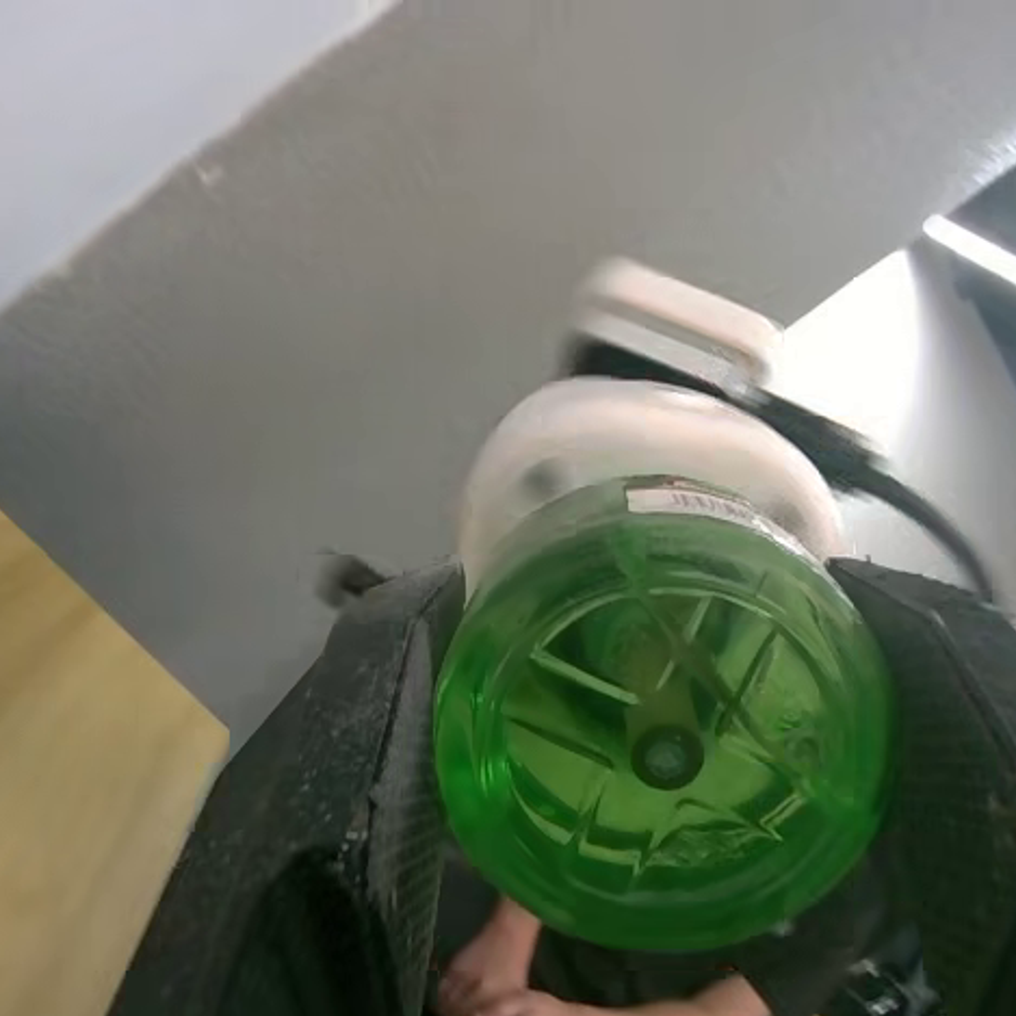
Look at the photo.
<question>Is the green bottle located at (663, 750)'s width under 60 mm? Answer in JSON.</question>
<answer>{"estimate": true}</answer>
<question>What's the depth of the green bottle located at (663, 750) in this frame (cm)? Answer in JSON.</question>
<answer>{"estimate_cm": 8.1}</answer>
